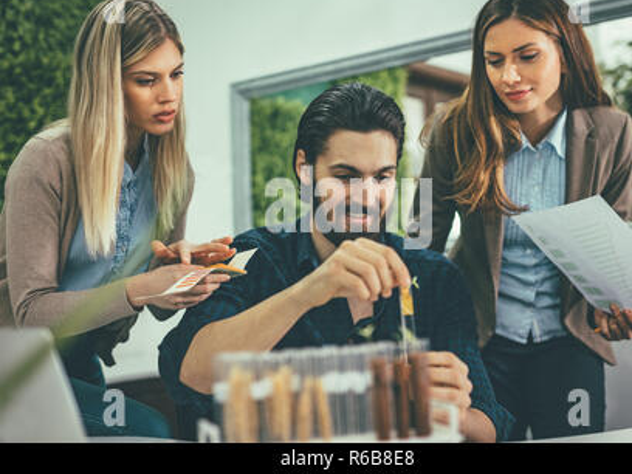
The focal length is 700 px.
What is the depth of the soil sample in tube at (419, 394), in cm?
117.2
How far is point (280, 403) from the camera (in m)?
1.124
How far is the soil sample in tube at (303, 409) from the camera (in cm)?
113.2
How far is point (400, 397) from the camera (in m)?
1.162
